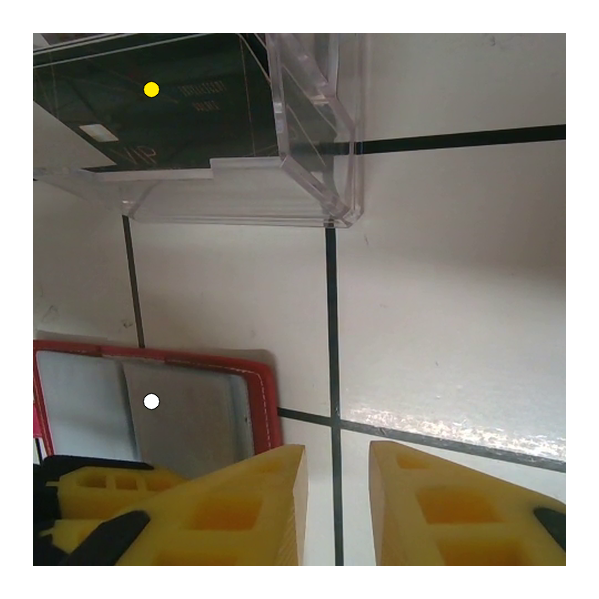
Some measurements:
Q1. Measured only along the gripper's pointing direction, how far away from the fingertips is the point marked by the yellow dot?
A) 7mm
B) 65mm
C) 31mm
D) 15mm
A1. B

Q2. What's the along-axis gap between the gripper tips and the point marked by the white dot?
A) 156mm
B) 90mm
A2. B

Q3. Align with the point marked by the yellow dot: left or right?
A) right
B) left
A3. B

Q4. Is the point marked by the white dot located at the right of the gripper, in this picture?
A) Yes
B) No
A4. B

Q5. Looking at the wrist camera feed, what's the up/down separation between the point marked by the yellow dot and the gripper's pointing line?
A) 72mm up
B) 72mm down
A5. A

